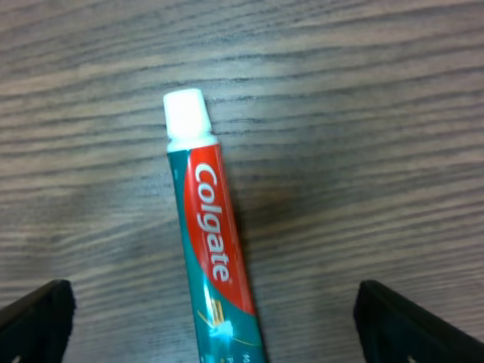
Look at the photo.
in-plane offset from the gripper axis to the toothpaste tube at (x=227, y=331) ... Right: 7 millimetres, then down: 35 millimetres.
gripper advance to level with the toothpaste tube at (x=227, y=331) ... 20 millimetres.
